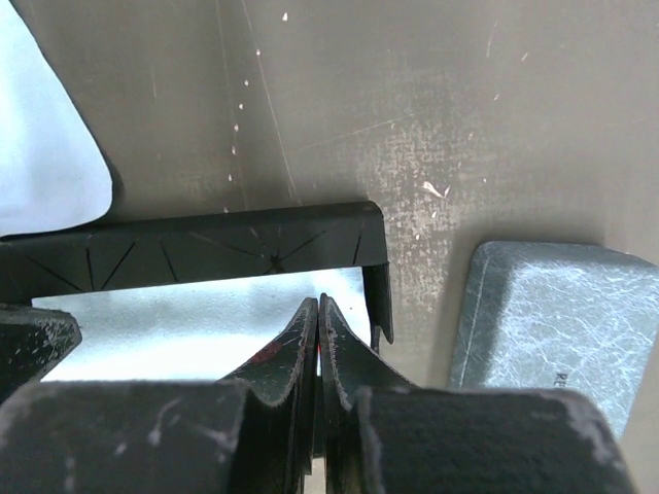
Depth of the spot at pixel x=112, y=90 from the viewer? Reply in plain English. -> Relative to the camera, the spot at pixel x=112, y=90 sits at a depth of 151 millimeters.
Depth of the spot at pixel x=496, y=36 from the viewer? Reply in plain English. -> Relative to the camera, the spot at pixel x=496, y=36 sits at a depth of 153 millimeters.
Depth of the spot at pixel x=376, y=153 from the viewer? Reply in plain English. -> Relative to the camera, the spot at pixel x=376, y=153 sits at a depth of 164 millimeters.
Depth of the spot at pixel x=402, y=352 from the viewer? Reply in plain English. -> Relative to the camera, the spot at pixel x=402, y=352 sits at a depth of 190 millimeters.
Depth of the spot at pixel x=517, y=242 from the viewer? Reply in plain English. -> Relative to the camera, the spot at pixel x=517, y=242 sits at a depth of 168 millimeters.
